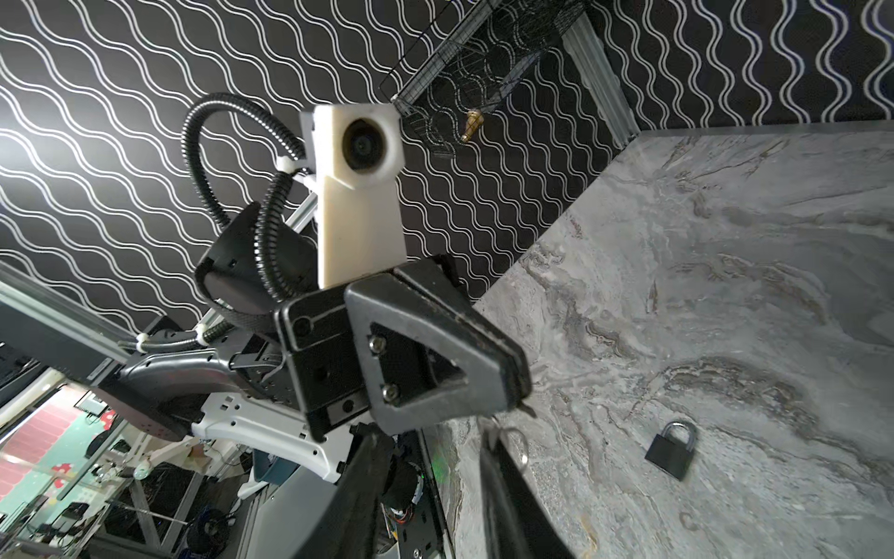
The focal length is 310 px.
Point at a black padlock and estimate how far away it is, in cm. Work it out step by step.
Pixel: (668, 453)
Edges: (662, 469), (688, 422)
Span in pixels = sqrt((688 - 662)^2 + (469 - 422)^2) = 54 px
Actual span: about 5.2 cm
Depth = focal length * actual span / span in pixels = 310 * 5.2 / 54 = 29.9 cm
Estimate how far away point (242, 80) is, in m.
0.514
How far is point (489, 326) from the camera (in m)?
0.101
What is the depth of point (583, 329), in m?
0.475
